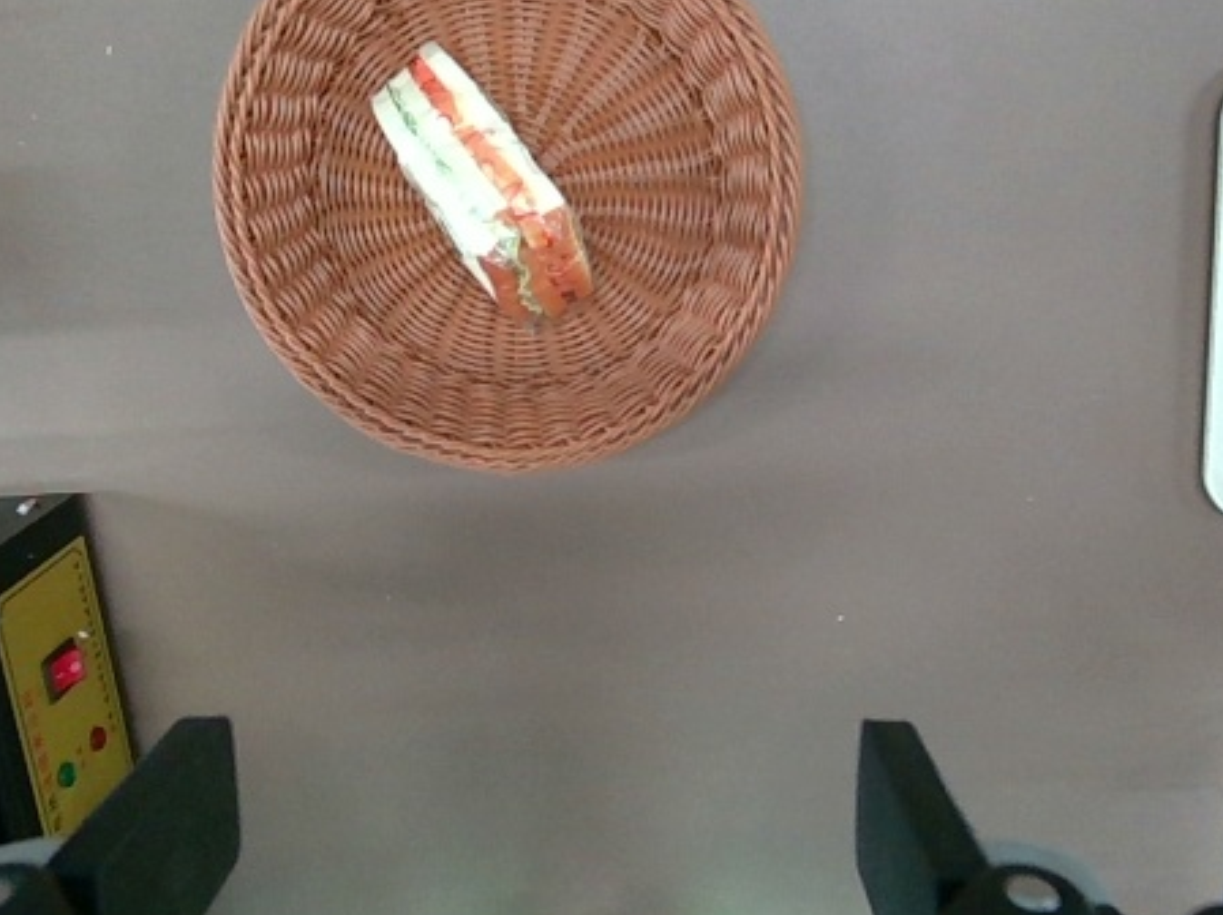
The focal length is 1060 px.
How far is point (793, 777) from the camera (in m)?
0.673
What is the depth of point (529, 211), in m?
0.464
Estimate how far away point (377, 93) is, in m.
0.552
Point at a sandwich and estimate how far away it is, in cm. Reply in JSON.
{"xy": [478, 183], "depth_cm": 47.5}
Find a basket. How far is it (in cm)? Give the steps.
Pixel: (695, 317)
Edge pixels: (213, 172), (802, 172)
Span in pixels = 802 - 213 = 589 px
Physical span ≈ 29.4 cm
Depth = focal length * physical span / span in pixels = 1060 * 29.4 / 589 = 52.9 cm
